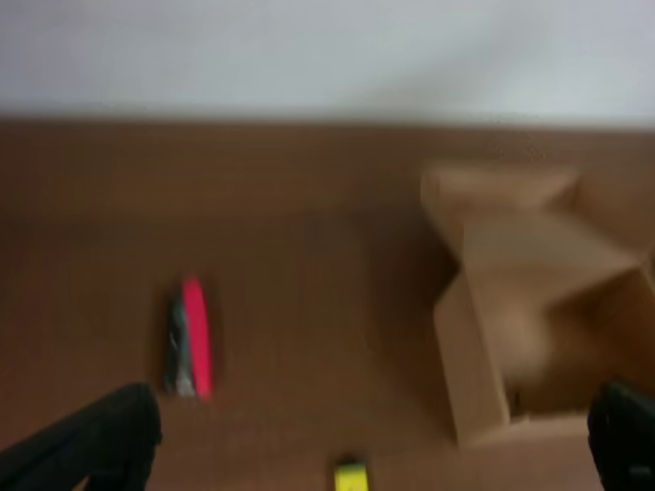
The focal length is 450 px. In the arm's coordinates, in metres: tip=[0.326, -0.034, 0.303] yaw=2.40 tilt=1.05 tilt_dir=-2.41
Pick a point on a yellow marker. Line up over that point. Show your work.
Yellow marker: pixel (356, 471)
Where the gripper would land: below the image
Error right in the image ~ 0.039 m
Error up in the image ~ 0.022 m
Image right, in the arm's axes = (cos(yaw), sin(yaw)) = (cos(2.40), sin(2.40)) = (-0.737, 0.675)
Image up, in the arm's axes = (-sin(yaw), cos(yaw)) = (-0.675, -0.737)
Move = error right * image right + error up * image up = 0.039 * (-0.737, 0.675) + 0.022 * (-0.675, -0.737) = (-0.044, 0.010) m
New position = tip + move = (0.326, -0.034) + (-0.044, 0.010) = (0.282, -0.024) m
Distance to move = sqrt((-0.044)**2 + 0.010**2) = 0.045 m
Lined up to begin with (within 0.02 m)? 0.045 >= 0.02, so no
